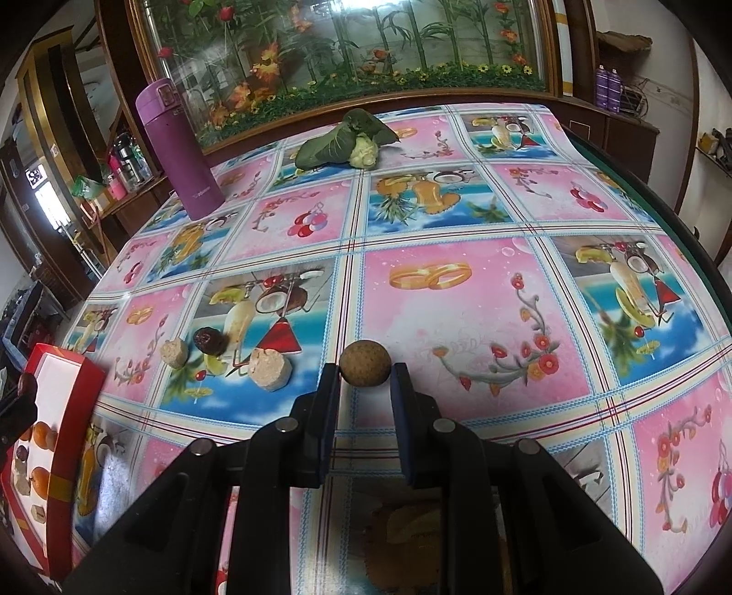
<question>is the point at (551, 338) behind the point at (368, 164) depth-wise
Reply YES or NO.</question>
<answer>NO</answer>
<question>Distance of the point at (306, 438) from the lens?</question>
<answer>approximately 3.0in</answer>
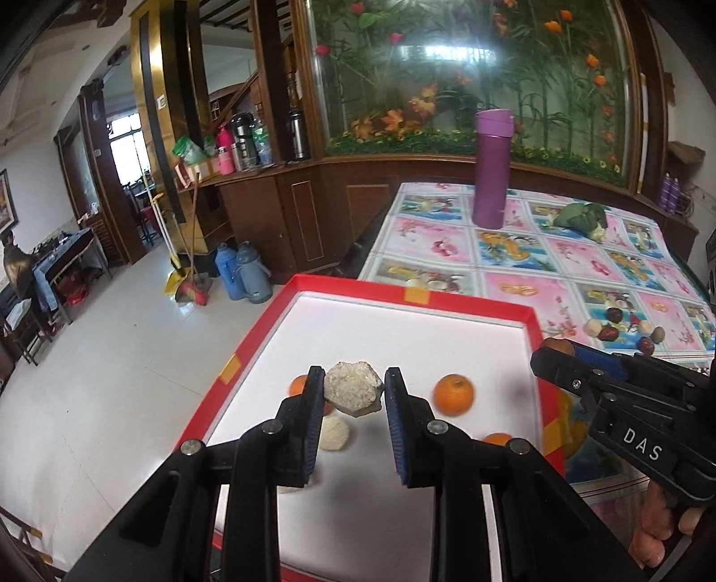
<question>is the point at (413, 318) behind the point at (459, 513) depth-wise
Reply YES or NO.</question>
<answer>YES</answer>
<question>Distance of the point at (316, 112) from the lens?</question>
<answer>approximately 46.5in</answer>
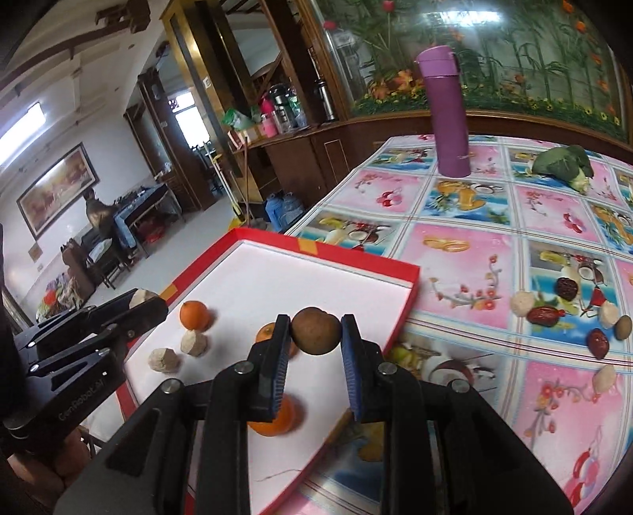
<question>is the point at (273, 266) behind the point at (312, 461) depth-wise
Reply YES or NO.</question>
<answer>YES</answer>
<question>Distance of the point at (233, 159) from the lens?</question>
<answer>approximately 78.0in</answer>
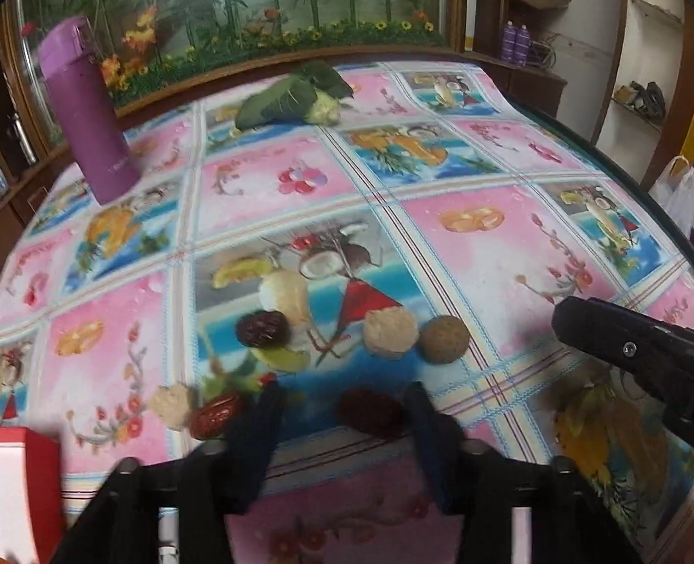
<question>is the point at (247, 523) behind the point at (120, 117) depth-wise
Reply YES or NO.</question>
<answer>NO</answer>
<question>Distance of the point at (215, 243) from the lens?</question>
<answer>approximately 7.8in</answer>
